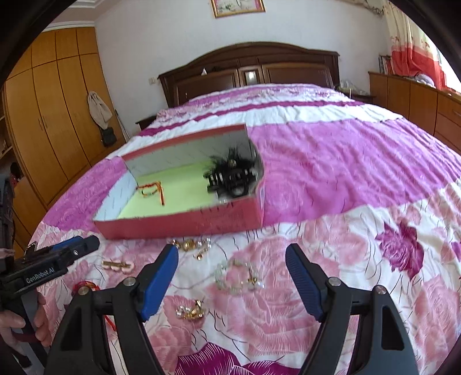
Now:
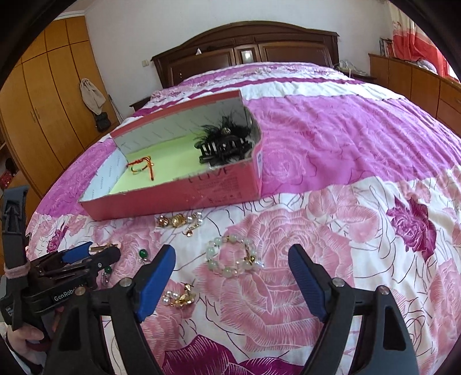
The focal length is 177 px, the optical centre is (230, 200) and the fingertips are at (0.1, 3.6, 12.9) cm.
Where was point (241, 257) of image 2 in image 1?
[245, 278]
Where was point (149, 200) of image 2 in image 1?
[162, 226]
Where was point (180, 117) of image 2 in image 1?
[189, 147]
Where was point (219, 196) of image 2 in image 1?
[226, 225]
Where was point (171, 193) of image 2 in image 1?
[183, 221]
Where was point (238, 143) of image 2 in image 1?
[243, 174]
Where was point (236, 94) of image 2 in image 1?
[241, 127]
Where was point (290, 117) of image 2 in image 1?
[291, 148]
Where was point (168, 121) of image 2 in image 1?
[177, 149]
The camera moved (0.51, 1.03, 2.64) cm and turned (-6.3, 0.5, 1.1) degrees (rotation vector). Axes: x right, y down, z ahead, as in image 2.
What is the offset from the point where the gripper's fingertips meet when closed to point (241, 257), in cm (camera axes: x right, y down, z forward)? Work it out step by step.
Same point in image 1: (245, 278)
Lens distortion: small
With the camera's turn undone = (245, 278) rotated by (6.3, -0.5, -1.1) degrees = (244, 255)
Shift in x = 244 - 241 = 3 px, too small to triangulate
Depth by eye ≈ 14.2 cm
Right of the camera = (x - centre x) · depth / focal length = (241 - 230) · 14.2 / 177 = 0.9 cm
Down from the camera = (y - centre y) · depth / focal length = (257 - 200) · 14.2 / 177 = 4.6 cm
From the fingertips = (right, down, depth) - fingertips = (0.9, 4.6, 14.2) - (0.1, 3.6, 12.9) = (0.8, 1.0, 1.3) cm
Would closing now pinch that exact spot? maybe
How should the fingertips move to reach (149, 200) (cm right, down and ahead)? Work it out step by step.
Same point in image 1: (162, 226)
Lens distortion: too large to triangulate
Depth by eye ≈ 18.2 cm
Right of the camera ≈ -8.9 cm
Down from the camera ≈ 0.0 cm
From the fingertips = (right, down, depth) - fingertips = (-8.9, 0.0, 18.2) - (0.1, 3.6, 12.9) = (-9.0, -3.6, 5.3) cm
Would closing now pinch that exact spot? no
